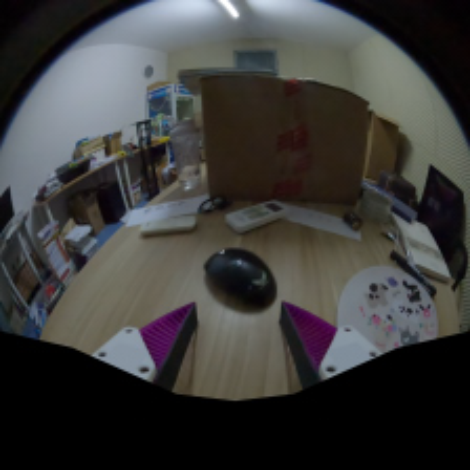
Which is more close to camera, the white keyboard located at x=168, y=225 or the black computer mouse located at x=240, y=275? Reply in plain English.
The black computer mouse is closer to the camera.
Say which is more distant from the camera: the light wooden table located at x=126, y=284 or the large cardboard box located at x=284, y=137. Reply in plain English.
Probably the large cardboard box.
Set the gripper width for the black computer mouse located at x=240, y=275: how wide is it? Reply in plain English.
Looks like 2.3 inches.
